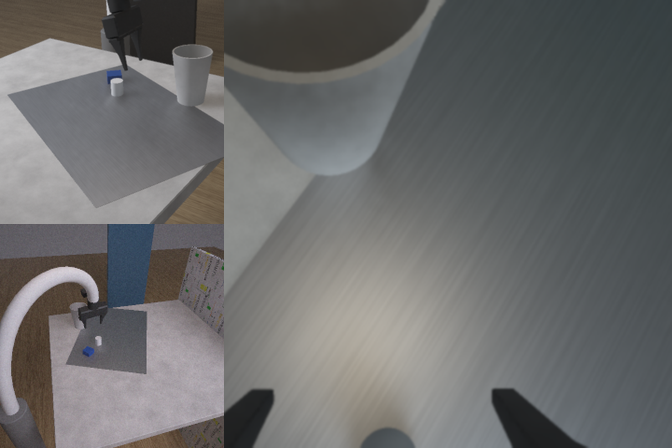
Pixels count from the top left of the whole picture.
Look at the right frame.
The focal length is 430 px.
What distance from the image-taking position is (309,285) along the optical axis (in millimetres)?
203

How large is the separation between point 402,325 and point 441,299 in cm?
2.3

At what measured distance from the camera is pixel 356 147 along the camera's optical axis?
17.9 centimetres

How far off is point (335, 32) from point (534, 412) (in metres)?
0.17

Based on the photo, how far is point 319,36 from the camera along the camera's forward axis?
0.20 m

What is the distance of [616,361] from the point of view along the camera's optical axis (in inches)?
8.95

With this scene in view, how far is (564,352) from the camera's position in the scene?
0.731 ft

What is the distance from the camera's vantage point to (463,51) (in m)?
0.25

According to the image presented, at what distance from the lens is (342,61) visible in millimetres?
212

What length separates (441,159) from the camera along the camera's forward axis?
0.755 feet

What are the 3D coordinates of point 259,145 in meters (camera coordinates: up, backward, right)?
(0.041, -0.212, -0.097)

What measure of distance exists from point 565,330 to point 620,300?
0.03 m

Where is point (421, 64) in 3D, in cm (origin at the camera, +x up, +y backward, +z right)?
(8.9, -23.9, -1.5)

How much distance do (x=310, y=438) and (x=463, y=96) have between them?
0.19 metres
